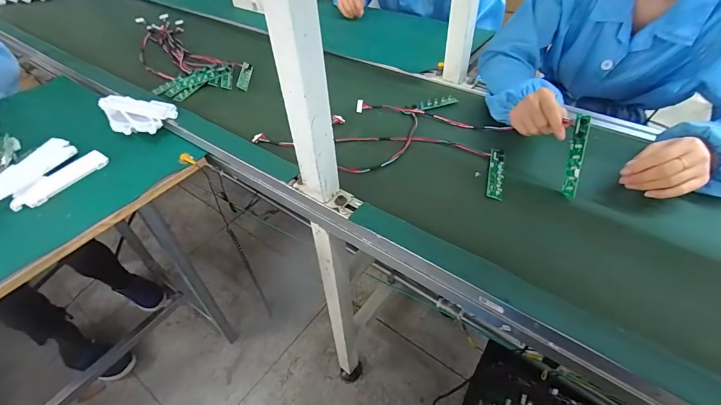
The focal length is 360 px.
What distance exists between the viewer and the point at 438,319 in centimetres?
116.6

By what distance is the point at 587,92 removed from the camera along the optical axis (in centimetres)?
81.2

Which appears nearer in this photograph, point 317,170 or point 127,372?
point 317,170

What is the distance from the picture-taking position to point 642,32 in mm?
684

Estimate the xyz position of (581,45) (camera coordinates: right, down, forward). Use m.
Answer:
(0.468, -0.334, 0.764)

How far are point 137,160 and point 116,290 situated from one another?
761 millimetres

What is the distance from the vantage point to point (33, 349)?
109.2 cm

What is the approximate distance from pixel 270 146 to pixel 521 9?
0.58 m

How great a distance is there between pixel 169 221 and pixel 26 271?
3.531ft

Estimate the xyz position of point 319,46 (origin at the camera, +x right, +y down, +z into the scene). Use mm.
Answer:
(-46, -174, 403)

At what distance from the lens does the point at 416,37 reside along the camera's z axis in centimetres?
104.1

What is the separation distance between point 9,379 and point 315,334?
0.88 meters

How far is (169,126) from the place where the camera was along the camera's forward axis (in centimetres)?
71.3

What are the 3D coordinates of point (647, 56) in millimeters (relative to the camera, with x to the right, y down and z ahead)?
(560, -285, 704)

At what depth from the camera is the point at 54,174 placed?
24.84 inches

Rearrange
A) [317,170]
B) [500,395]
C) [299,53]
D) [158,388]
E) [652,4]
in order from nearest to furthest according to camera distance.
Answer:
[299,53] < [317,170] < [652,4] < [500,395] < [158,388]

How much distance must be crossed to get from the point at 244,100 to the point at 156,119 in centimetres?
17.7

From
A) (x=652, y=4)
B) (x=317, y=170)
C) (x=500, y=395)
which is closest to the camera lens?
(x=317, y=170)

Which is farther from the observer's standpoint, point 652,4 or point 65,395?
point 65,395

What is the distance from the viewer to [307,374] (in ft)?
3.50

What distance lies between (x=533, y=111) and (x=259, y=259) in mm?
1132

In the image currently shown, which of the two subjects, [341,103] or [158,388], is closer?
[341,103]

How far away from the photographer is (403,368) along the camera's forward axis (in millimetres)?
1108
